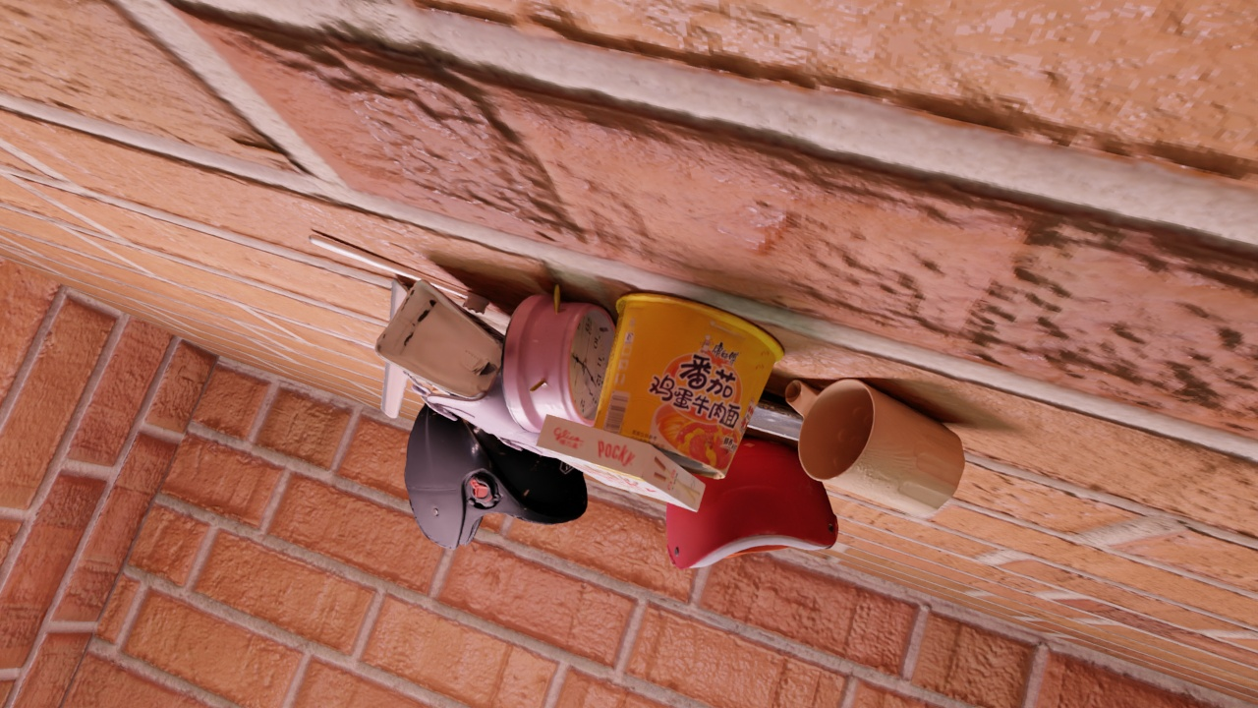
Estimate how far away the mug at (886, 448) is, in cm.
73.7
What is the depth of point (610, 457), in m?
0.670
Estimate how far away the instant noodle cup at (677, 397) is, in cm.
70.1
